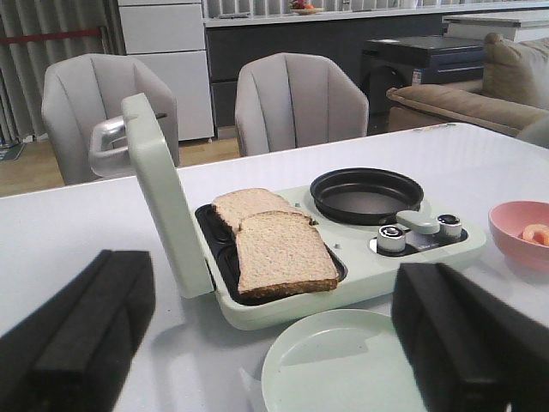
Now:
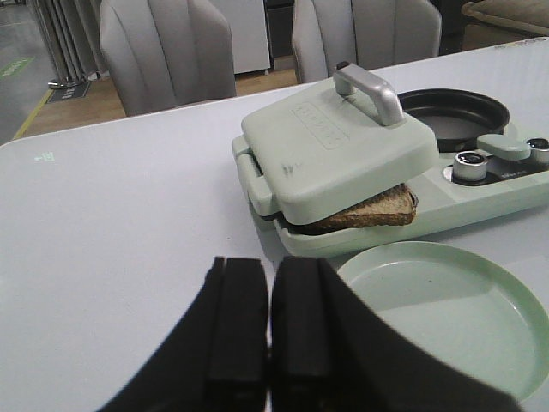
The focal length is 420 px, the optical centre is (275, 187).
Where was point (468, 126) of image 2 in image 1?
[390, 202]
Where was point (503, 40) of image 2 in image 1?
[422, 123]
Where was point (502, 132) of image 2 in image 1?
[418, 208]
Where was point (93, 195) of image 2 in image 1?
[24, 266]
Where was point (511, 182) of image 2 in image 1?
[426, 253]
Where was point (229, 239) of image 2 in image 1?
[169, 311]
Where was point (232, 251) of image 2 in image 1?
[171, 322]
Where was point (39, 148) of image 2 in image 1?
out of view
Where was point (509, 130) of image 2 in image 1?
[424, 206]
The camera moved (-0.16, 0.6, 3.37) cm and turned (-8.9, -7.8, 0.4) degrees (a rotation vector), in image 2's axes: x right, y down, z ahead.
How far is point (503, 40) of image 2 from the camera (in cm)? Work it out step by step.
Same point in image 1: (422, 123)
Lens distortion: small
Corrected for the turn = (422, 123) rotated by (8.9, 7.8, -0.4) degrees = (496, 46)
Shift in x = 496 − 503 = -7 px, too small to triangulate
Depth ≈ 164.2 cm
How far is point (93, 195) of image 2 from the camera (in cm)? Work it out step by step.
Same point in image 1: (24, 266)
Lens distortion: small
Corrected for the turn = (24, 266) rotated by (8.9, 7.8, -0.4) degrees = (100, 198)
Shift in x = 100 − 93 = 7 px, too small to triangulate
Depth ≈ 63.0 cm
